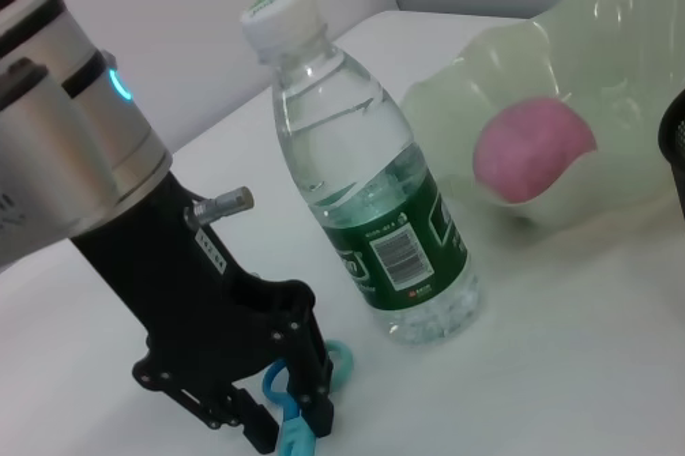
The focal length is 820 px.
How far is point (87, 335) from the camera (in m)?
0.60
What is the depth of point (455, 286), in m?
0.41
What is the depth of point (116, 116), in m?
0.28
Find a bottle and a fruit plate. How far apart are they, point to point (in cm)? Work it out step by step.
Bottle: at (362, 177), depth ~ 36.4 cm
Fruit plate: at (617, 60), depth ~ 52.4 cm
Offset across the image ~ 18.4 cm
Depth offset = 52.4 - 36.4 = 16.0 cm
Straight-line distance = sqrt(offset across the image**2 + depth offset**2) = sqrt(18.4**2 + 16.0**2) = 24.4 cm
